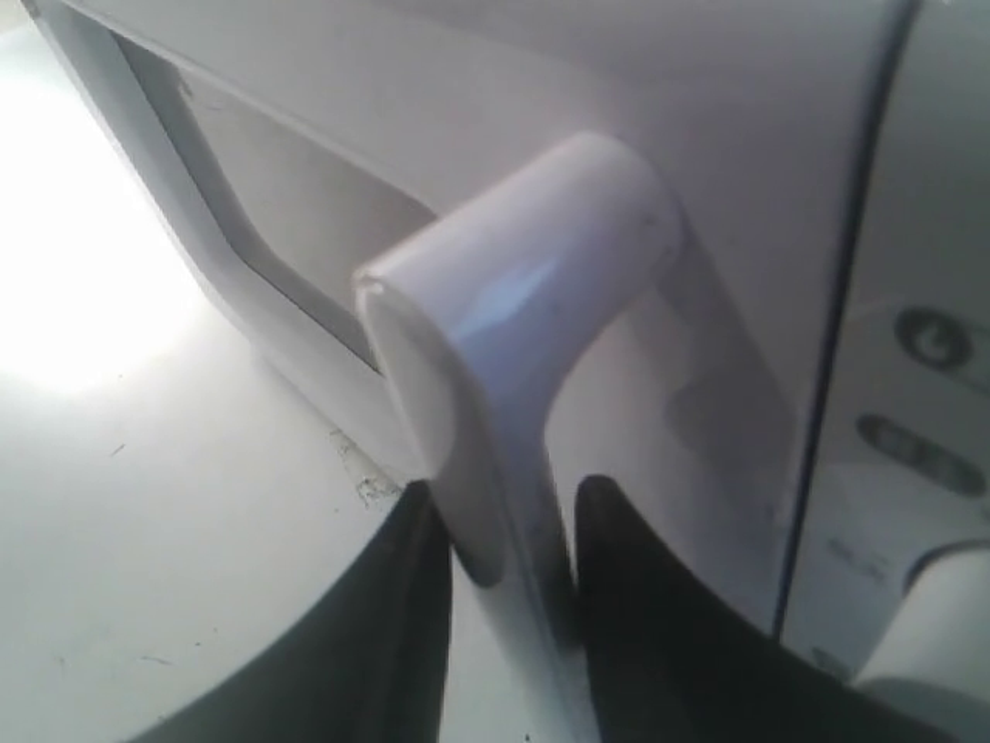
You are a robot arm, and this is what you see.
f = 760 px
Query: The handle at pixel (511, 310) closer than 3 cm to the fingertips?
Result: No
